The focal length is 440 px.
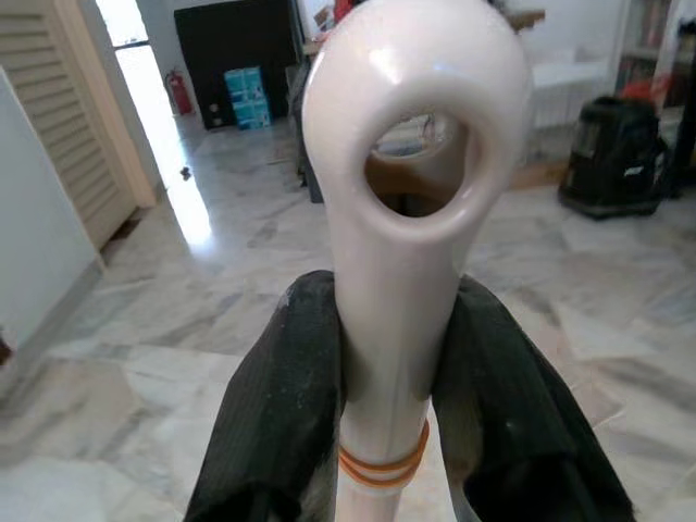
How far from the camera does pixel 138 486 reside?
0.927m

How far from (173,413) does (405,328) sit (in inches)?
45.72

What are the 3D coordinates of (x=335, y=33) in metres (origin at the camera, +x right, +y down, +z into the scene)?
(-0.003, -0.036, 0.071)

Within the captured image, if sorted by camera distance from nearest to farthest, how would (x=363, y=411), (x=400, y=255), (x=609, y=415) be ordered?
(x=400, y=255), (x=363, y=411), (x=609, y=415)

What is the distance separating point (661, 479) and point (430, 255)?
40.88 inches

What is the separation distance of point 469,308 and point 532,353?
1.3 cm

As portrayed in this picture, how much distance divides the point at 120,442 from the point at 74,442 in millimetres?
118

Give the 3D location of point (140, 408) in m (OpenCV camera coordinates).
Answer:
(-0.531, 0.376, 1.109)

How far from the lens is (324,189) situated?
0.211 ft

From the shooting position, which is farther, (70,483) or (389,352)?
(70,483)

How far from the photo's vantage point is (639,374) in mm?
1001

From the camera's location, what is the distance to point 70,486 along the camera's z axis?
94.5cm

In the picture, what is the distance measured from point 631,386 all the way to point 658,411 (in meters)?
0.069

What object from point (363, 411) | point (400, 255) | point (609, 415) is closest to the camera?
point (400, 255)

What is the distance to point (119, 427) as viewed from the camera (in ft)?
3.494

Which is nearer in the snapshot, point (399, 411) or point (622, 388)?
point (399, 411)

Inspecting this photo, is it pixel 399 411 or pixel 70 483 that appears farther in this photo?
pixel 70 483

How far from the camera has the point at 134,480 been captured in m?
0.940

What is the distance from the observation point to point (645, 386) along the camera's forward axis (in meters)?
0.975

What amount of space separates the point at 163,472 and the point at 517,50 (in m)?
1.092

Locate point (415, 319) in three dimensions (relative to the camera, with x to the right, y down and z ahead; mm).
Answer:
(10, 10, 72)

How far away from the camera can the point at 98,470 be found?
971 mm

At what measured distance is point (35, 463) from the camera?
3.307 ft
